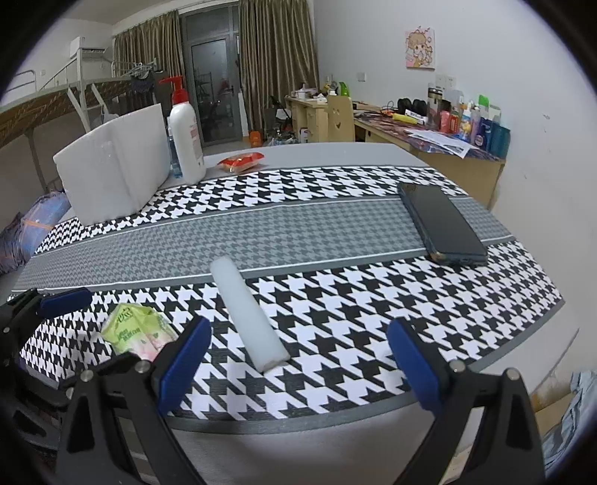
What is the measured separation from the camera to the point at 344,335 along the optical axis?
14.9cm

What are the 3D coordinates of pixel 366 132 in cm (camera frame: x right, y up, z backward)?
(29.0, 52.0, -84.6)

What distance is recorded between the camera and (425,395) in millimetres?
65

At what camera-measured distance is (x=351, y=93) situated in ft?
6.46

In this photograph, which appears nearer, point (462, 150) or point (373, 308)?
point (373, 308)

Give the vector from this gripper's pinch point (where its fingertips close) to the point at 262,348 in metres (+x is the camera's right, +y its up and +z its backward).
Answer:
(-0.024, -0.023, -0.005)

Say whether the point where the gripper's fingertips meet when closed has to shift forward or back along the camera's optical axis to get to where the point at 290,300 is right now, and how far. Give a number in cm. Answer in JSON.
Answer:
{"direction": "forward", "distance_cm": 4.5}

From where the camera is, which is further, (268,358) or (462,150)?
(462,150)

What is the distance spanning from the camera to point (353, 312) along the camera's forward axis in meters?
0.16

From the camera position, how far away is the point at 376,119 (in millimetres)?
880

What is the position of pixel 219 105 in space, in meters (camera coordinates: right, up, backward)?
(-1.316, 2.488, -3.060)

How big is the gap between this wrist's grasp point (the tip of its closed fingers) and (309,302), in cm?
4.3

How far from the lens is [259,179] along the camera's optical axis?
13.74 inches

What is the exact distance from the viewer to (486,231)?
0.23 m

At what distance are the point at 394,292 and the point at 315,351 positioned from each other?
8.1 centimetres

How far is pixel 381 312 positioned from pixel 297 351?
0.07 m

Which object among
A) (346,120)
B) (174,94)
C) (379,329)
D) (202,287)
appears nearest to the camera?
(379,329)

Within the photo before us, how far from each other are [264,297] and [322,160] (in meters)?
0.32

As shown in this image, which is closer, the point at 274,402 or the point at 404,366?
the point at 404,366

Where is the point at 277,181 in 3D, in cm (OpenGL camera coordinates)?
(-3.3, 11.0, -33.5)

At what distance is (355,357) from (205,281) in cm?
13.9

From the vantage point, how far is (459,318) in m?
0.15

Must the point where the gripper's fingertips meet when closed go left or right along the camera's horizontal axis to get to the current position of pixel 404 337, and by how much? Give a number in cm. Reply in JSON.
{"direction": "right", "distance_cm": 4.7}

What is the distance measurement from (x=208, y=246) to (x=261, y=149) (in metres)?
0.35

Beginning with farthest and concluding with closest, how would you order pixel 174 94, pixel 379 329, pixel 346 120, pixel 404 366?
pixel 346 120 > pixel 174 94 > pixel 379 329 > pixel 404 366

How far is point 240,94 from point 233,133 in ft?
2.37

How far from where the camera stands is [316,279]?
0.19 m
